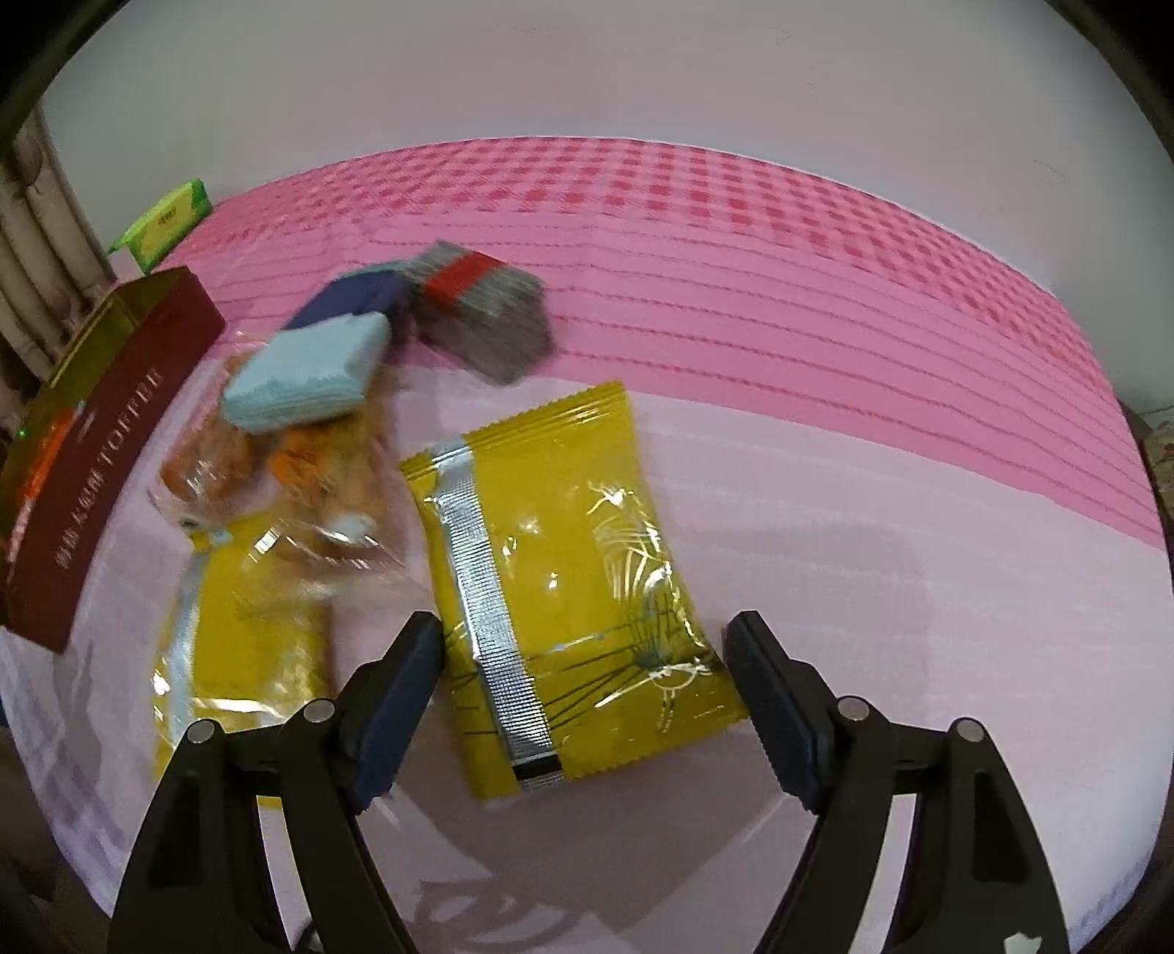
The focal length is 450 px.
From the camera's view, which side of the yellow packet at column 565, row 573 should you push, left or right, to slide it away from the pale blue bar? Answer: left
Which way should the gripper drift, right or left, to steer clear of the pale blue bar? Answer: right
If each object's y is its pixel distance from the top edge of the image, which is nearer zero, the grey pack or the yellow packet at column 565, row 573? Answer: the grey pack
